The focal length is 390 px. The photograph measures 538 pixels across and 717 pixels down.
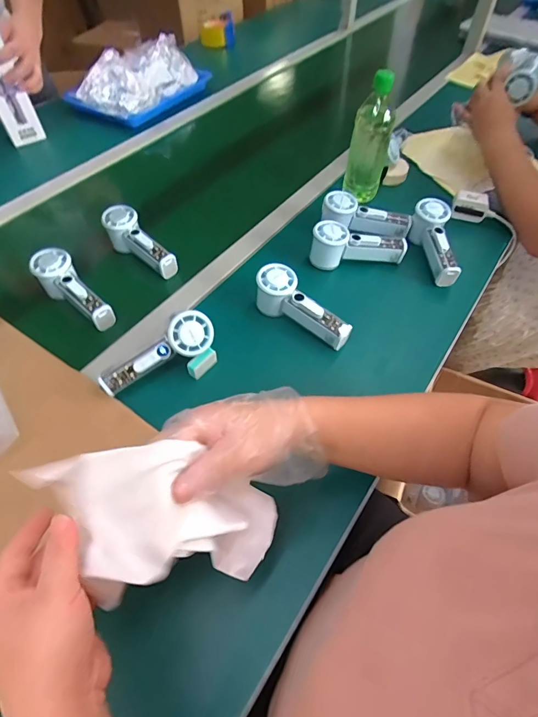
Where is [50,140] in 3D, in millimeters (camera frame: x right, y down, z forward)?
(-528, -527, 930)

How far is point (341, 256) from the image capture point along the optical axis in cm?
62.1

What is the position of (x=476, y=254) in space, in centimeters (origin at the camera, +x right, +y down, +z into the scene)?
(39.2, -19.7, 72.9)

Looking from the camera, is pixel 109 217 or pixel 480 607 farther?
pixel 109 217

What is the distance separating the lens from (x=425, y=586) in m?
0.24

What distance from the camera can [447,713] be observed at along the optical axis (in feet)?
0.60

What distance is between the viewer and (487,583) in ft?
0.70

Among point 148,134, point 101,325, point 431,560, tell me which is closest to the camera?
point 431,560

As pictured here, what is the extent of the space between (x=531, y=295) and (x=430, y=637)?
0.78m

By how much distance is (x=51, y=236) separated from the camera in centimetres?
109.9

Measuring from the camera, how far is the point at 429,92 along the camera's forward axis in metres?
1.17

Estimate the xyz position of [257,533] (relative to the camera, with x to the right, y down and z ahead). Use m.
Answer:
(-0.010, 0.150, 0.330)

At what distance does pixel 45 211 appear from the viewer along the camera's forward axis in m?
1.05

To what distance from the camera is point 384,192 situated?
79.5 centimetres

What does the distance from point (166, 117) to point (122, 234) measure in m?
0.46

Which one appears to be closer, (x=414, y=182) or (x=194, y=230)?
(x=414, y=182)

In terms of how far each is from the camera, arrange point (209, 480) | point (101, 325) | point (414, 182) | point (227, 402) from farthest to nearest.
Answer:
point (414, 182) → point (101, 325) → point (227, 402) → point (209, 480)

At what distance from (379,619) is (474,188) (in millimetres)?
814

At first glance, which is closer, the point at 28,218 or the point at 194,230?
the point at 28,218

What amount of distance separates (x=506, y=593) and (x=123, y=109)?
110.7 centimetres

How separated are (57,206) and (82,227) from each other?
0.264 feet

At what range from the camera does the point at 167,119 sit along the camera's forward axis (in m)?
0.91

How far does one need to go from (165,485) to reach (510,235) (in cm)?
74.9
